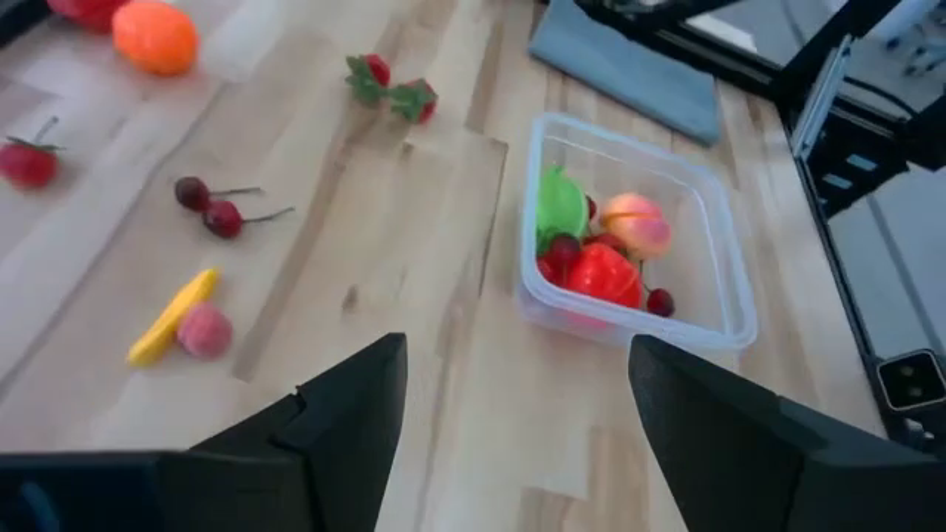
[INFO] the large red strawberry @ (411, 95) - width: 4 centimeters
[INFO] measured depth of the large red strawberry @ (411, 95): 39 centimeters
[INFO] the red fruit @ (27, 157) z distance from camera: 27 centimeters
